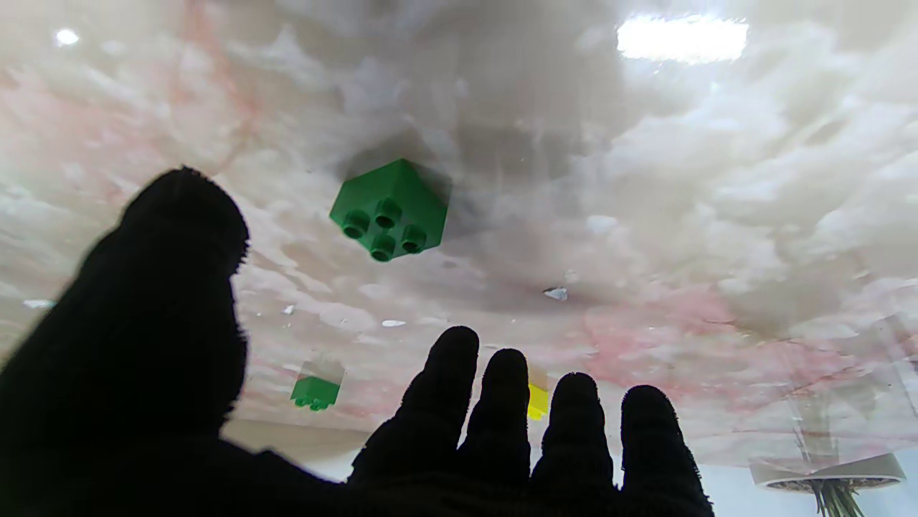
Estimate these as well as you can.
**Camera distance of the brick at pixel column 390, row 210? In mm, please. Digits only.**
140

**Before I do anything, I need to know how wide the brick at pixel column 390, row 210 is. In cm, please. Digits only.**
4.1

